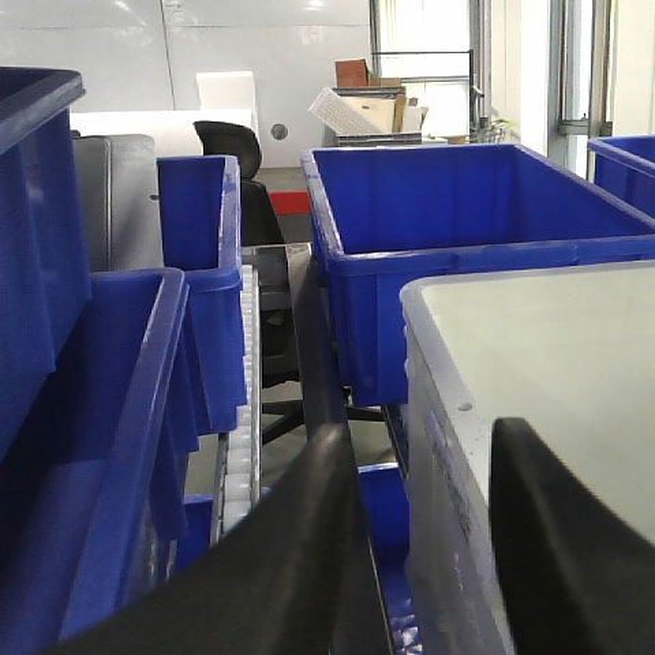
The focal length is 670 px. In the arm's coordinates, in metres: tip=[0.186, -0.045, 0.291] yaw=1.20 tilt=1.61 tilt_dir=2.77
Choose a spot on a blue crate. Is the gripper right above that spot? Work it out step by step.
Blue crate: at (34, 224)
Going straight down, the gripper lands: below the picture
Gap right in the picture ≈ -0.226 m
Gap up in the picture ≈ 0.304 m
Picture right, in the arm's axes = (cos(yaw), sin(yaw)) = (cos(1.20), sin(1.20)) = (0.362, 0.932)
Picture up, in the arm's axes = (-sin(yaw), cos(yaw)) = (-0.932, 0.362)
Move = gap right × picture right + gap up × picture up = -0.226 × (0.362, 0.932) + 0.304 × (-0.932, 0.362) = (-0.365, -0.101) m
Target = tip + move = (0.186, -0.045) + (-0.365, -0.101) = (-0.179, -0.146) m
Distance to move = √((-0.365)² + (-0.101)²) = 0.379 m
Lined up (within 0.02 m)? 0.379 ≥ 0.02, so no
